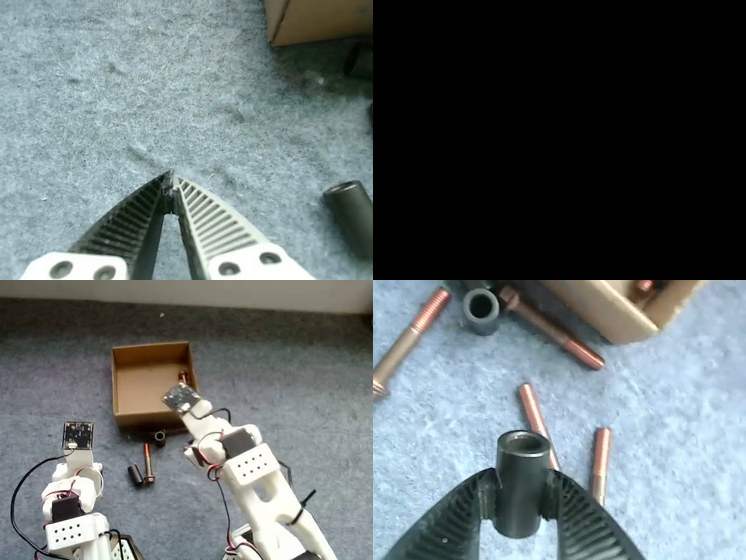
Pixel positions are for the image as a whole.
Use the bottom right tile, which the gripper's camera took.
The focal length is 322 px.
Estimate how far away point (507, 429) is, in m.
0.197
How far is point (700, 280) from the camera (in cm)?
15.4
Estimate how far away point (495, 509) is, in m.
0.113
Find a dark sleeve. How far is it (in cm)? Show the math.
Location: (520, 459)
Opposite edges: (498, 482), (543, 486)
Apparent span = √((543 - 498)² + (486 - 482)²) = 45 px
Real span ≈ 1.5 cm
Depth = focal length × real span / apparent span = 322 × 1.5 / 45 = 10.7 cm
